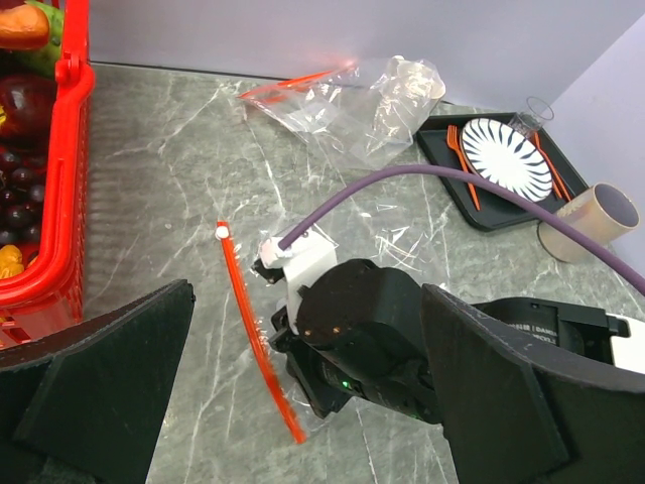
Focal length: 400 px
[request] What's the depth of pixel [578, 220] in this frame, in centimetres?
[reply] 61.0 centimetres
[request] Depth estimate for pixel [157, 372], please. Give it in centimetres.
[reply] 11.9 centimetres
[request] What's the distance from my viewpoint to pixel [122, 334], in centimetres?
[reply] 9.8 centimetres
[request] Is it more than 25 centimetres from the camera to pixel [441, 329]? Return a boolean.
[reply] false
